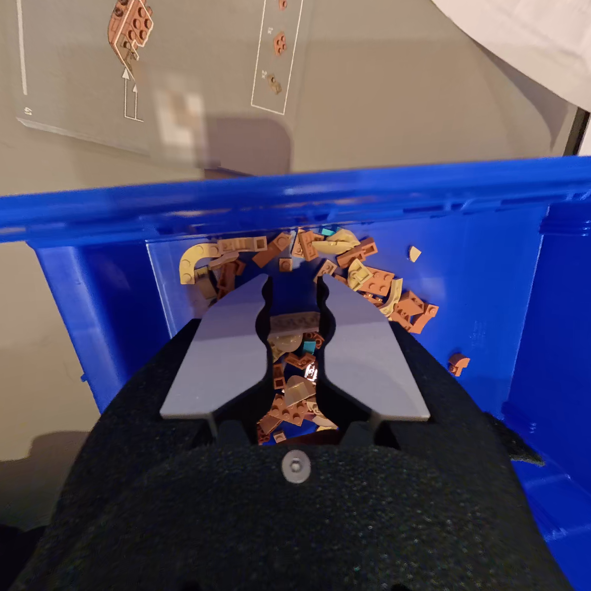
Guess how far pixel (x=166, y=3) is from the lens.
A) 11.2 centimetres
B) 6.4 centimetres
C) 3.6 centimetres
Answer: A
What distance separates pixel (x=4, y=154) from pixel (x=166, y=3)?
A) 10.6 centimetres
B) 2.3 centimetres
C) 22.7 centimetres
D) 4.9 centimetres
Answer: A
Distance from camera: which is greater, pixel (x=147, y=41) or pixel (x=17, y=325)?
A) pixel (x=17, y=325)
B) pixel (x=147, y=41)
Answer: A
At what distance from the camera does pixel (x=519, y=335) appear?
A) 19.8 centimetres
B) 32.4 centimetres
Answer: A
Is pixel (x=6, y=475) less than 8 centimetres out from the lens?
A) No
B) Yes
Answer: A
Where along the depth axis is pixel (x=4, y=154), counting from the camera?
A) 12.2 centimetres
B) 23.3 centimetres
C) 44.9 centimetres
Answer: A
